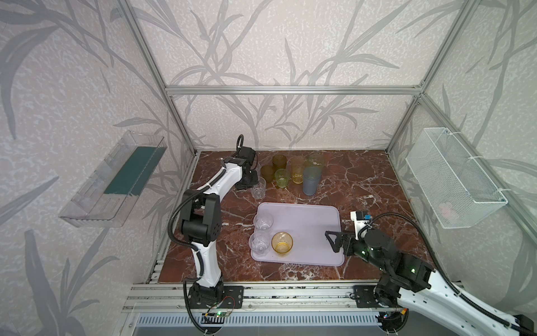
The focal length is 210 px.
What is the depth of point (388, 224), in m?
0.94
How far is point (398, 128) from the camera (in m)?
1.15
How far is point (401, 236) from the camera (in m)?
0.91
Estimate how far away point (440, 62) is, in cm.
85.7
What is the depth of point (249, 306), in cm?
73.5
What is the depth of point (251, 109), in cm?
107.5
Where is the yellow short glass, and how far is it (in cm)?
(282, 242), 86.9 cm
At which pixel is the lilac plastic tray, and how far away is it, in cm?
(306, 224), 96.7 cm
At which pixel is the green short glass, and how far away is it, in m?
(282, 175), 1.072 m
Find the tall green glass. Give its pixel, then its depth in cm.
(316, 156), 127.0 cm
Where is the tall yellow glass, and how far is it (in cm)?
(296, 163), 104.8 cm
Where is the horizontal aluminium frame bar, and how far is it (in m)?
(404, 90), 0.969 m
